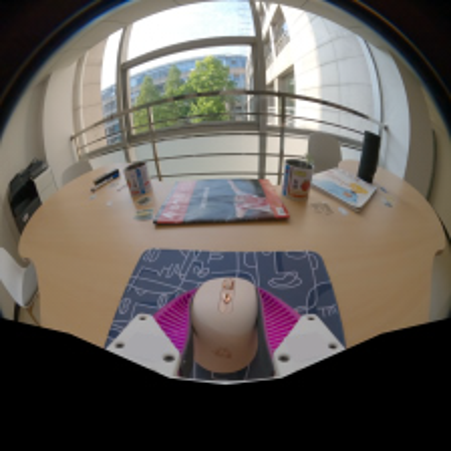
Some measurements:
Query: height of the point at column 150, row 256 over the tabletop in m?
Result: 0.000 metres
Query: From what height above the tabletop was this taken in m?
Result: 0.212 metres
